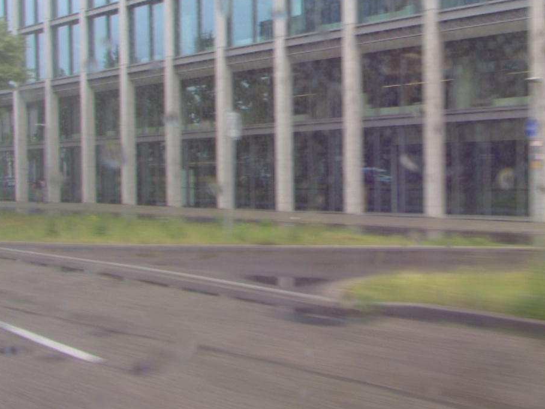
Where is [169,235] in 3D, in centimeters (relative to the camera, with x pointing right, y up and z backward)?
(-239, -71, -1514)

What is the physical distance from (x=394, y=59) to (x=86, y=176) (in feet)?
64.8

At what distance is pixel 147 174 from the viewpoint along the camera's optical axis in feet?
129

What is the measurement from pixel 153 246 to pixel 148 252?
30.0 inches

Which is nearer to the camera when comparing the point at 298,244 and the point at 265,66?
the point at 298,244

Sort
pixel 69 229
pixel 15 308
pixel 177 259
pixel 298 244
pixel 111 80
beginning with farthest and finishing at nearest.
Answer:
pixel 111 80
pixel 69 229
pixel 298 244
pixel 177 259
pixel 15 308

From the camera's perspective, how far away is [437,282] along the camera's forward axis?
7333 millimetres

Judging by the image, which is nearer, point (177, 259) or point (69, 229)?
point (177, 259)

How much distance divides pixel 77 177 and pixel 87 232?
29214mm

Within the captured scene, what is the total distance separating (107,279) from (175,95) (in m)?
22.2

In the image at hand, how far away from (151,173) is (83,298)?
103 ft

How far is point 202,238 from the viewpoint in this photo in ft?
48.6

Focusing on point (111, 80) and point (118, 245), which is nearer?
point (118, 245)

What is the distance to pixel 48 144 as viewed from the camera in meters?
39.2

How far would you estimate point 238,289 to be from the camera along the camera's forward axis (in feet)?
29.1

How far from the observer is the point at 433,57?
2097 centimetres

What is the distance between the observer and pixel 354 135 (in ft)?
77.6

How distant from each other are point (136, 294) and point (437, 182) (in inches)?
583

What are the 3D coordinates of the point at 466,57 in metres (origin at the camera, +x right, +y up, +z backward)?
(8.14, 5.95, -23.60)

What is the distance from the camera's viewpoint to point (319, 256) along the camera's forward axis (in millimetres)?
12137

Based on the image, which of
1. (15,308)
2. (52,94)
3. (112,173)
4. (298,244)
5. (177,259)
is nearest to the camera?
(15,308)

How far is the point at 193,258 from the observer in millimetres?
12429

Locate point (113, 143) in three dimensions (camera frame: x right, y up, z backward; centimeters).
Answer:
(-941, 362, -3834)
